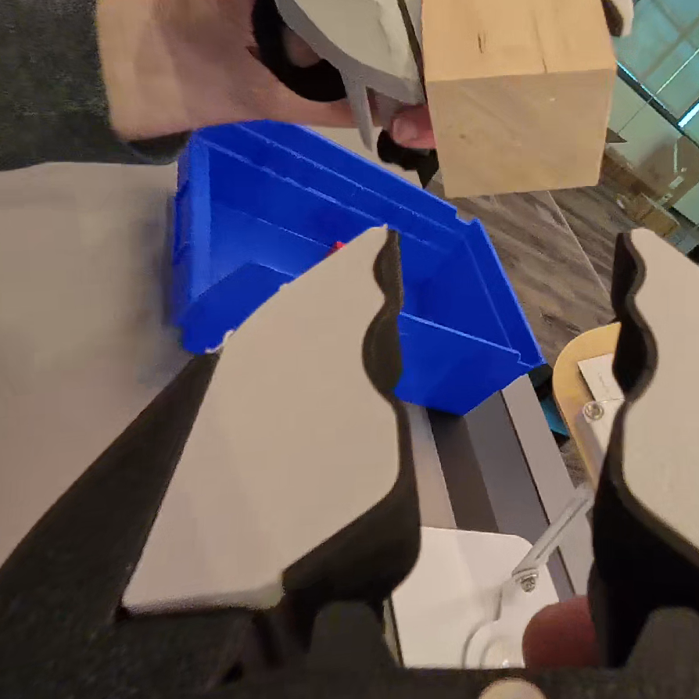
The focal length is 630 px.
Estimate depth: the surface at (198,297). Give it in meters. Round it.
0.44 m

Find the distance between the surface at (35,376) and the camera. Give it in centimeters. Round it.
41 cm

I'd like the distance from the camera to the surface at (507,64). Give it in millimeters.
115 mm

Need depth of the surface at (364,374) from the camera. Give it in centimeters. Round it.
9 cm

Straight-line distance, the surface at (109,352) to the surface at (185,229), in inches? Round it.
4 in

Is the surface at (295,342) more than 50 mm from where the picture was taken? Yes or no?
yes

